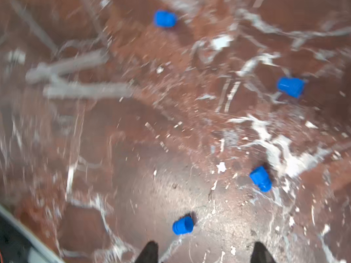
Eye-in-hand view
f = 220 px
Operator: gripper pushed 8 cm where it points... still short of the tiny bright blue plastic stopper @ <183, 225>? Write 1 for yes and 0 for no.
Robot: 1
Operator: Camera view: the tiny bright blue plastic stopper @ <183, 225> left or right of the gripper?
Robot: left
